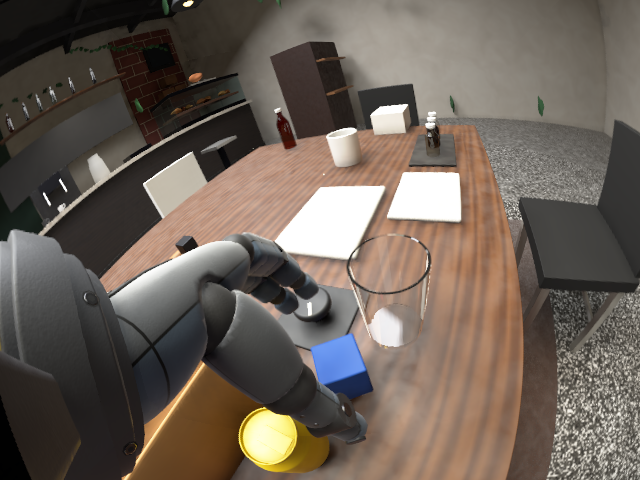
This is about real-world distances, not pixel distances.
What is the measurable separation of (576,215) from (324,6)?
15.297 feet

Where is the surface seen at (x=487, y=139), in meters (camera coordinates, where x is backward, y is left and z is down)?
(-2.438, -2.080, -1.248)

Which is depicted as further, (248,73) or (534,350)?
(248,73)

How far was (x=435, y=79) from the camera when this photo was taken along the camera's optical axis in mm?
3158

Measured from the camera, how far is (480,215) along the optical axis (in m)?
0.361

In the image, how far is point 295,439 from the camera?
0.126 metres

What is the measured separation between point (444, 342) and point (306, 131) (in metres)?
3.869

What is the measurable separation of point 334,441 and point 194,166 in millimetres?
1672

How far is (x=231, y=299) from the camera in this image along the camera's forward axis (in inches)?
2.79

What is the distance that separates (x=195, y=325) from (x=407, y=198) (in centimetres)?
44.5

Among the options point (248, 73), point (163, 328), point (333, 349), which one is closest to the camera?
point (163, 328)

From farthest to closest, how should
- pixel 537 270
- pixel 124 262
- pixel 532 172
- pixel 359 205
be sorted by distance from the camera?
pixel 532 172 > pixel 124 262 > pixel 537 270 > pixel 359 205

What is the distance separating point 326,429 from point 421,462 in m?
0.150

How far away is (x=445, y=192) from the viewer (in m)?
0.425

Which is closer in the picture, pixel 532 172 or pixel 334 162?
pixel 334 162

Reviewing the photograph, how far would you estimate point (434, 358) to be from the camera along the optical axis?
0.217 meters

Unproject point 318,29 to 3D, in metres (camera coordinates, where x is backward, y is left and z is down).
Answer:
(-3.306, 0.026, -3.717)

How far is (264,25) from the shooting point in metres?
3.527

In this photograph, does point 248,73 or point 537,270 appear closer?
point 537,270

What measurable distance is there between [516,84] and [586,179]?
2287mm

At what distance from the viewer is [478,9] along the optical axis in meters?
2.013

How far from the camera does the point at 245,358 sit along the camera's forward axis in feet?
0.211

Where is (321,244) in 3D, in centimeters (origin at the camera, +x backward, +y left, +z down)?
(-40.2, -0.2, 0.7)
